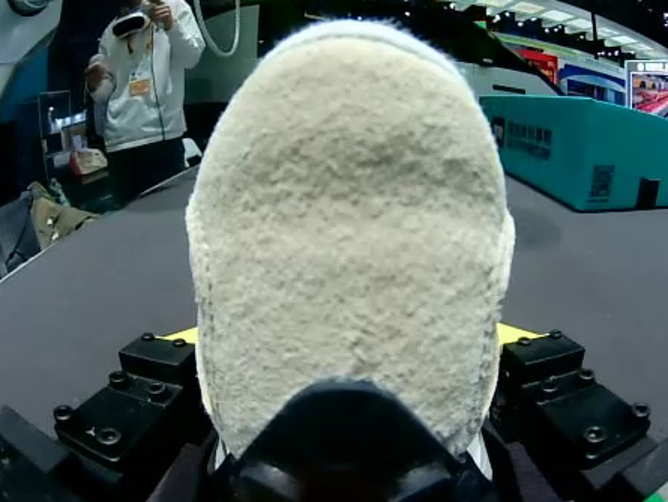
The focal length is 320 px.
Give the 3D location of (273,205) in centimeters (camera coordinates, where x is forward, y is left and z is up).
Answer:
(5.6, 1.1, 0.8)

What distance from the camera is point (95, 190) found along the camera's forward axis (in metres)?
1.802

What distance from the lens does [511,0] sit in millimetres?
4190

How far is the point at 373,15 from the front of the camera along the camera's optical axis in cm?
204.3

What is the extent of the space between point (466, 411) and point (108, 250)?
324 mm

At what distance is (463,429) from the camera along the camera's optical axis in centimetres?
5.9

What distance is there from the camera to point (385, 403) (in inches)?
2.10

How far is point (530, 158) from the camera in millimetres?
404

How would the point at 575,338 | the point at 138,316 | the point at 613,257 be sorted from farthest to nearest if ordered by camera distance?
the point at 613,257 → the point at 138,316 → the point at 575,338

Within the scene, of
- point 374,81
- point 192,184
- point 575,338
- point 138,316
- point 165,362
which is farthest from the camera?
point 192,184

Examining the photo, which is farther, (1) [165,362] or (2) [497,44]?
(2) [497,44]

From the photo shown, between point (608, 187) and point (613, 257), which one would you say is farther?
point (608, 187)

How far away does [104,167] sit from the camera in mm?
1855

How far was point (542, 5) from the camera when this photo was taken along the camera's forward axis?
159.13 inches

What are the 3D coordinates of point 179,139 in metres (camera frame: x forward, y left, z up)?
(1.209, 0.682, 0.462)

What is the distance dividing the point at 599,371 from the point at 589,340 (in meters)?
0.026

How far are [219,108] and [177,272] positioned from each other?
245.3 centimetres

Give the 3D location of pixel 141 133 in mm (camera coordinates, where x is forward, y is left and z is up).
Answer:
(1045, 780, 439)

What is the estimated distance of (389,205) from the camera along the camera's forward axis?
5.3cm

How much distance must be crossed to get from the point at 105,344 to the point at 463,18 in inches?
115.76

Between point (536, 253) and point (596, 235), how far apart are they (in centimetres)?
10.1

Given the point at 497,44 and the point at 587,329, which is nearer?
the point at 587,329

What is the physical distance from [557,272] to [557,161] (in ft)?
0.762
